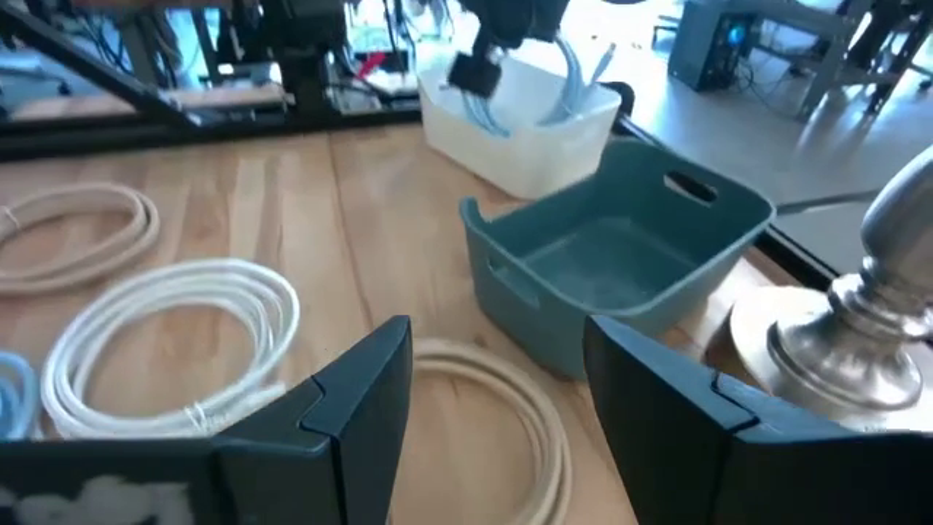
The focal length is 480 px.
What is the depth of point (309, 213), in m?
0.444
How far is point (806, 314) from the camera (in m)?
0.297
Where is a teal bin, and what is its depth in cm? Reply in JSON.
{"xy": [620, 250], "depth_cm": 41.1}
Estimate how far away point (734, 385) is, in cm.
7.4
